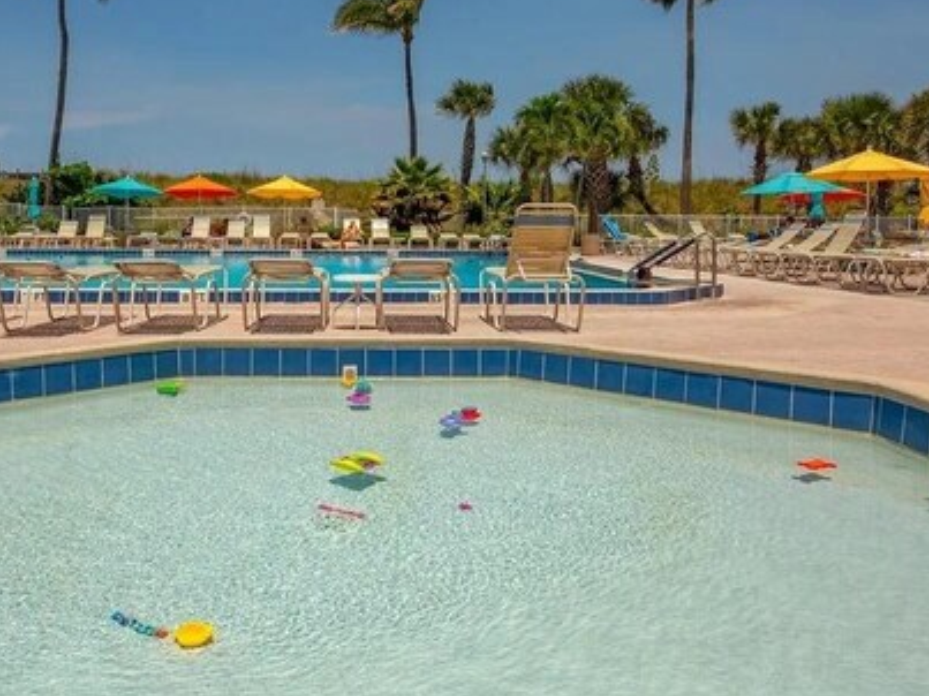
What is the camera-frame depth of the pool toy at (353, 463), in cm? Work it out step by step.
Edges: (329, 463), (385, 461)
Physical span across the view ≈ 29.0 cm
Span in the image = √((385 − 329)² + (463 − 461)²) = 56 px
Focal length ≈ 860 px
Depth = focal length × physical span ÷ span in the image = 860 × 29.0 ÷ 56 = 445.4 cm
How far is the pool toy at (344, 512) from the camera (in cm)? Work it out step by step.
Edges: (316, 507), (366, 517)
Physical span across the view ≈ 22.7 cm
Span in the image = √((366 − 316)² + (517 − 507)²) = 51 px
Depth = focal length × physical span ÷ span in the image = 860 × 22.7 ÷ 51 = 382.8 cm
